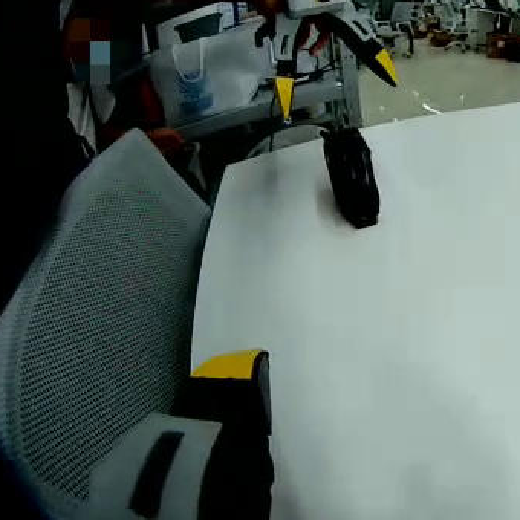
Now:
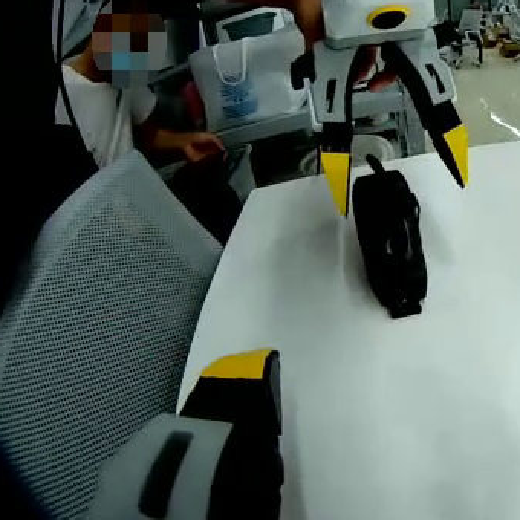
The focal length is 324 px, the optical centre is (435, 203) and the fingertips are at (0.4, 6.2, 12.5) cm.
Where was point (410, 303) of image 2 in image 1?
[369, 219]
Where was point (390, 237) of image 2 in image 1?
[353, 166]
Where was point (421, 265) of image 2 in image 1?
[375, 190]
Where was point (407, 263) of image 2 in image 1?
[366, 186]
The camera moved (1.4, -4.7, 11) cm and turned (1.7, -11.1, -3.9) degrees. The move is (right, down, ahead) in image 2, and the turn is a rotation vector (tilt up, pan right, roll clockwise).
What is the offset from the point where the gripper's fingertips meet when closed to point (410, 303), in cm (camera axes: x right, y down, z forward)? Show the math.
Same point in image 1: (369, 219)
Lens distortion: small
Corrected for the turn = (369, 219) rotated by (-1.7, 11.1, 3.9) degrees = (431, 226)
Parallax in y = 226 − 303 = -77 px
Pixels from centre = 226 − 203 = 23 px
Depth = (focal length × move down − pixels from centre × move ahead) ÷ parallax = (324 × (-4.7) − 23 × 11) ÷ (-77) = (-1522.8 − 253) ÷ (-77) = -1775.8 ÷ (-77) = 23.1 cm
Right of the camera ≈ -1.8 cm
Down from the camera ≈ 7.4 cm
Offset = (right, down, depth) − fingertips = (-1.8, 7.4, 23.1) − (0.4, 6.2, 12.5) = (-2.2, 1.2, 10.6) cm
Between the fingers? no
